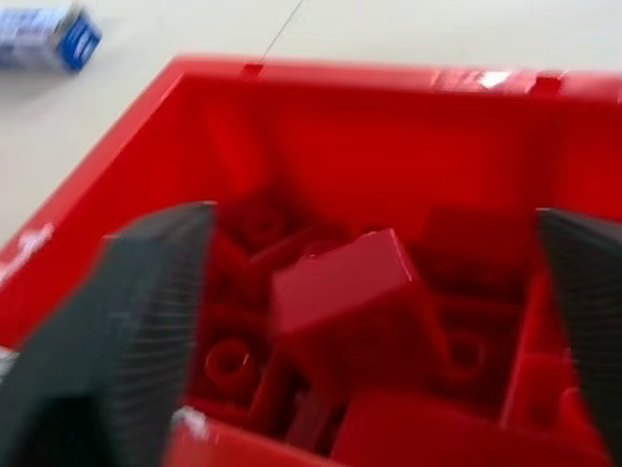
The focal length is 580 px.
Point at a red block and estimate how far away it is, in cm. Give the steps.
Position in the image: (344, 283)
Edge pixels: (275, 349), (427, 292)
Apparent size = √((427 - 275)² + (349 - 292)²) = 162 px
Real size ≈ 4.3 cm
Distance = focal length · real size / apparent size = 580 · 4.3 / 162 = 15.4 cm
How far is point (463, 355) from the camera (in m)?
0.159
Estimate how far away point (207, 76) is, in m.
0.197
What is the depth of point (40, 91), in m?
0.386
